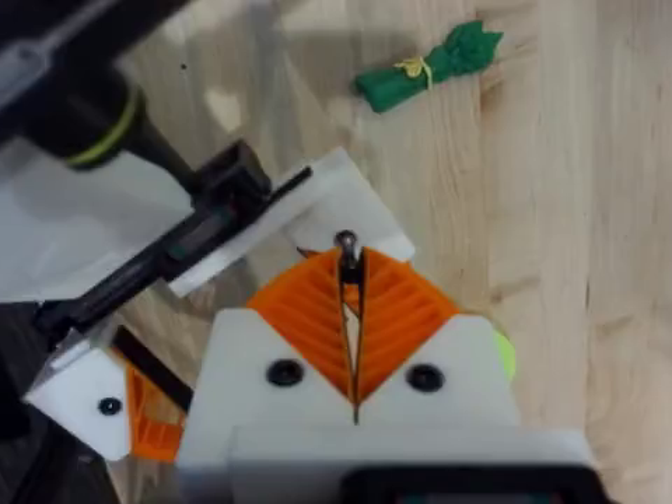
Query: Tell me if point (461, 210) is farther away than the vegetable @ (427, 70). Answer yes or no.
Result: Yes
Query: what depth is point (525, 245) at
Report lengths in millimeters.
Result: 433
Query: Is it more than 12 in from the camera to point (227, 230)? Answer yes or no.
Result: No
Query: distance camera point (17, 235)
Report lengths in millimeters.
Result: 132
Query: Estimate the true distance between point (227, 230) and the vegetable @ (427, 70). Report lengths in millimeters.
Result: 224
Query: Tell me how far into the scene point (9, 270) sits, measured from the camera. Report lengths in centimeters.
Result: 14.3
